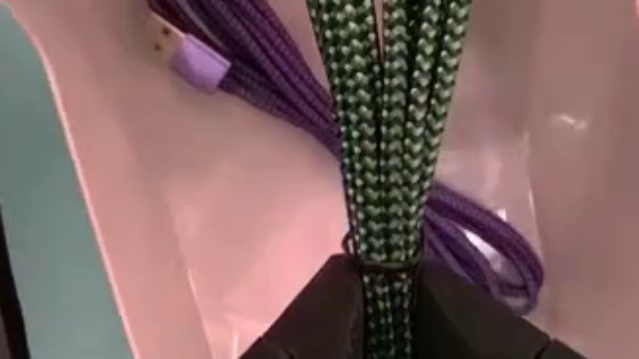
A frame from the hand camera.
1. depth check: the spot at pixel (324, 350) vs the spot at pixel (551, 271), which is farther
the spot at pixel (551, 271)
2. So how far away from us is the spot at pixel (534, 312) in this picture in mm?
225 mm
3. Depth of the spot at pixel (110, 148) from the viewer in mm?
191 mm
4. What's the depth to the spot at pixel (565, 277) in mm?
217 mm
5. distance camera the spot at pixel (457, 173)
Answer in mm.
221 mm
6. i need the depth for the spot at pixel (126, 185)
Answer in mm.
197 mm
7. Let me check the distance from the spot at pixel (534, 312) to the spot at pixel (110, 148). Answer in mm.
154 mm
